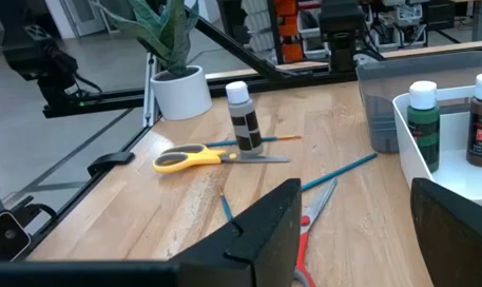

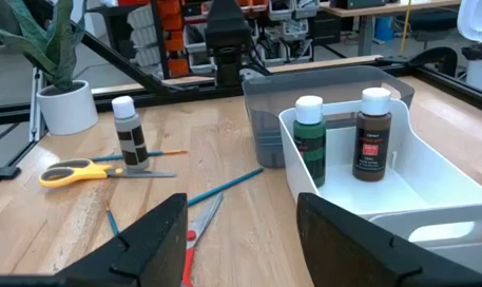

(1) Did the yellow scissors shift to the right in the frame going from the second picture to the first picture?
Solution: Yes
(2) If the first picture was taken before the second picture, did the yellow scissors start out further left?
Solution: No
